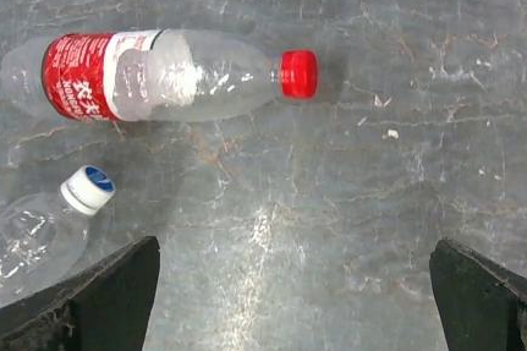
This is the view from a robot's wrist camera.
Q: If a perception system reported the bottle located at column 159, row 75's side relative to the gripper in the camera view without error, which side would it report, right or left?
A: Left.
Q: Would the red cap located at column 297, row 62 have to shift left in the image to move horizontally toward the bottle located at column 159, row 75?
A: Yes.
